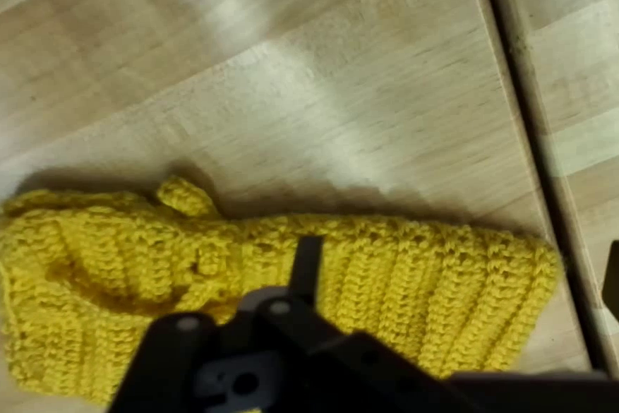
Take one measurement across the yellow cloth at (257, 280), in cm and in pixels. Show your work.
Actual size ≈ 27.8 cm
Edge pixels: (1, 301), (556, 256)
Size in pixels = √((556 - 1)² + (301 - 256)²) = 557 px
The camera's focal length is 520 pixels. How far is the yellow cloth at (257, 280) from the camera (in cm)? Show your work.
Distance = focal length · actual size / size in pixels = 520 · 27.8 / 557 = 26.0 cm
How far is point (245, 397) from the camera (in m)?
0.12
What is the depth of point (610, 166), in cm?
26.5
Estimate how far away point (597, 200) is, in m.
0.28
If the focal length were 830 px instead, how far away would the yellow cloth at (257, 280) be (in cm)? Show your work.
Distance = focal length · actual size / size in pixels = 830 · 27.8 / 557 = 41.4 cm
